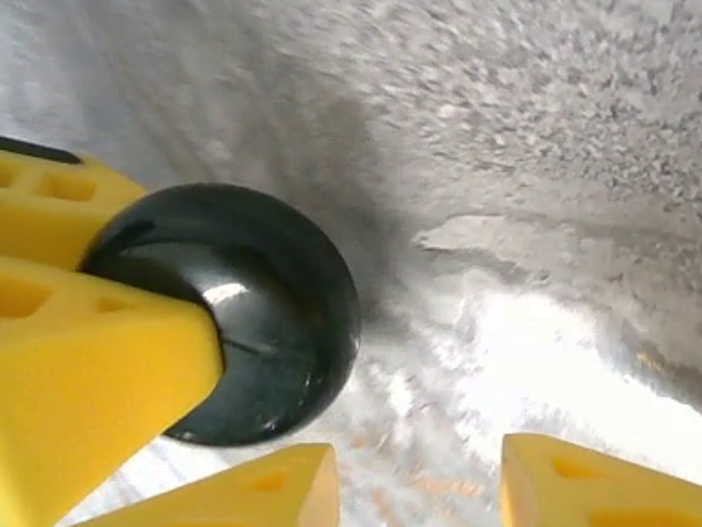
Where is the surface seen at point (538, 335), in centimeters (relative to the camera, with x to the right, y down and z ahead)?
(3.0, 1.1, 11.2)

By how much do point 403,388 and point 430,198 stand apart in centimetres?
4.0

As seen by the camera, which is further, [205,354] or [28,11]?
[28,11]

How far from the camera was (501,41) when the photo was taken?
10.0 cm

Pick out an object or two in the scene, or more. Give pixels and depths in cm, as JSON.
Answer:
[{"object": "case", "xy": [253, 310], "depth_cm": 11.4}]

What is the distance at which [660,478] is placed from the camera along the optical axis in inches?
2.97

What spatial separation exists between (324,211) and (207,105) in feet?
0.13

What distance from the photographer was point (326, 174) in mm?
136

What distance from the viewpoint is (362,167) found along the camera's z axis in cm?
12.8

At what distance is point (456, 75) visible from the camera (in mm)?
108

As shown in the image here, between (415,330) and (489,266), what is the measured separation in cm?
2.3

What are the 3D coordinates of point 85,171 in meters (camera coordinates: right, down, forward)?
(-0.052, -0.018, 0.143)

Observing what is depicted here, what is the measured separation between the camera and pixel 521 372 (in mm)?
117

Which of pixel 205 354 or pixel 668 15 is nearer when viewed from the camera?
pixel 668 15

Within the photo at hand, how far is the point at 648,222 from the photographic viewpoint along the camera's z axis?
9.3 centimetres

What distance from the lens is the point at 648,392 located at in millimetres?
102

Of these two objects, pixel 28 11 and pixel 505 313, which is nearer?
pixel 505 313

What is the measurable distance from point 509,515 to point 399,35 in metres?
0.07
